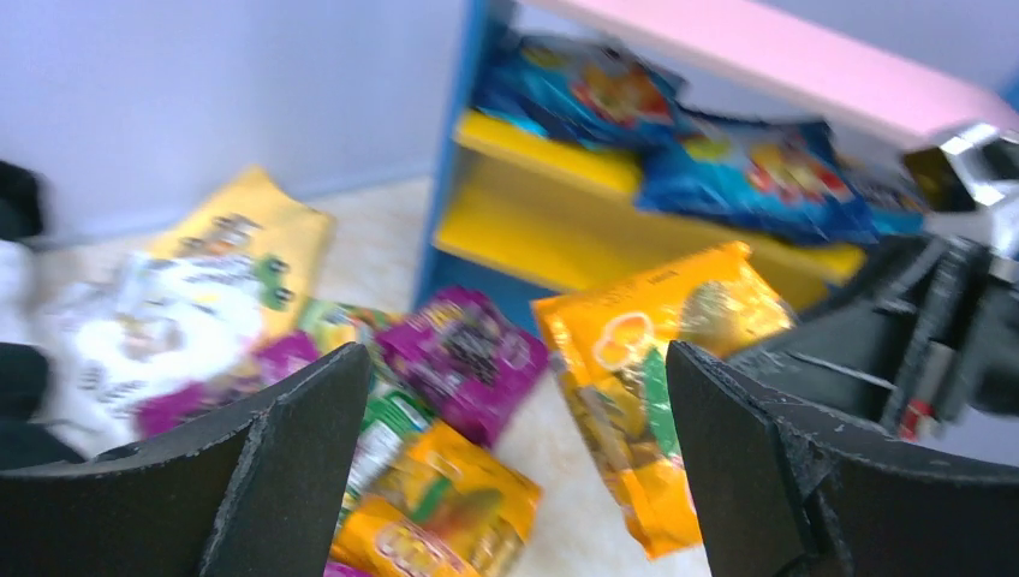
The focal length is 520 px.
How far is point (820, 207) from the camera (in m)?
0.438
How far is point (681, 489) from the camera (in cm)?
26.0
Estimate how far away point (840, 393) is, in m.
0.265
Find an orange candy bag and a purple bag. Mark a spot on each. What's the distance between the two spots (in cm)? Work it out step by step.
Orange candy bag: at (702, 301), depth ≈ 28.6 cm
Purple bag: at (472, 361), depth ≈ 55.8 cm
Gap across the image ≈ 16.6 cm
Depth gap = 55.8 − 28.6 = 27.2 cm
Straight-line distance = √(gap across the image² + depth gap²) = √(16.6² + 27.2²) = 31.9 cm
